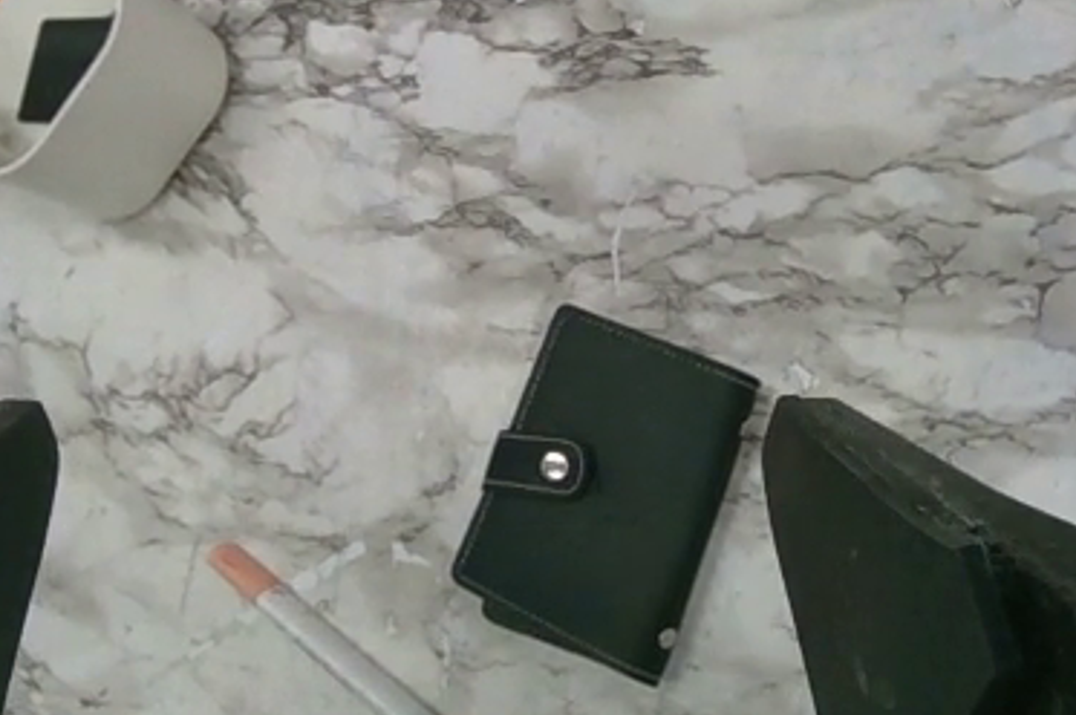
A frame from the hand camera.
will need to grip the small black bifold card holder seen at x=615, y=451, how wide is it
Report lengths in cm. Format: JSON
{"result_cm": 7.8}

